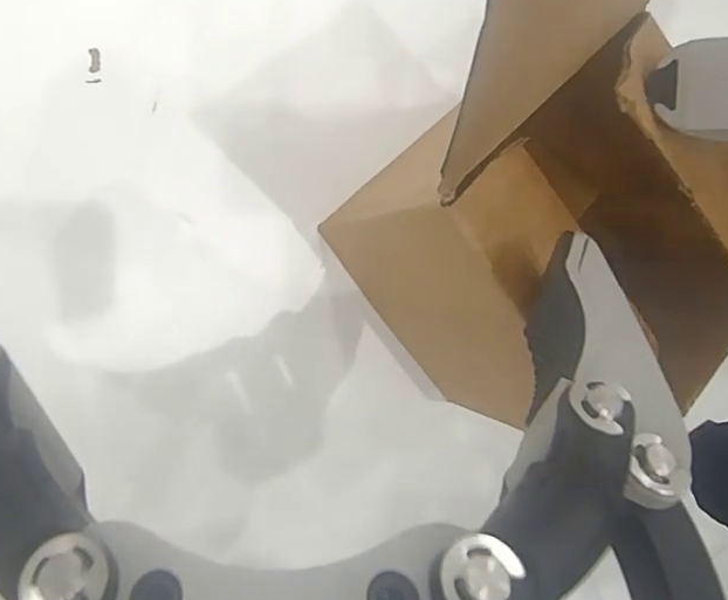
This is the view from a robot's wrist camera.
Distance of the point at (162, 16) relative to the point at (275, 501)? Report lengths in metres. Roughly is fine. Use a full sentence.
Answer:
The segment joining the point at (275, 501) and the point at (162, 16) has a length of 0.17 m.
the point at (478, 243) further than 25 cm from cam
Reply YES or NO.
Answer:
NO
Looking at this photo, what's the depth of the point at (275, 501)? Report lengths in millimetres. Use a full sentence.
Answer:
From the lens, the point at (275, 501) is about 190 mm away.
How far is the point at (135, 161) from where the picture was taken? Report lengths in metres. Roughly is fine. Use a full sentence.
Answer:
The camera sees the point at (135, 161) at a depth of 0.17 m.
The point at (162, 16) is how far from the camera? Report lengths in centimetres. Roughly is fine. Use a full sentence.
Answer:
Measured from the camera, the point at (162, 16) is 17 cm away.
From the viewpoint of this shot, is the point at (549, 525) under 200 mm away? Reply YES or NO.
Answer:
YES
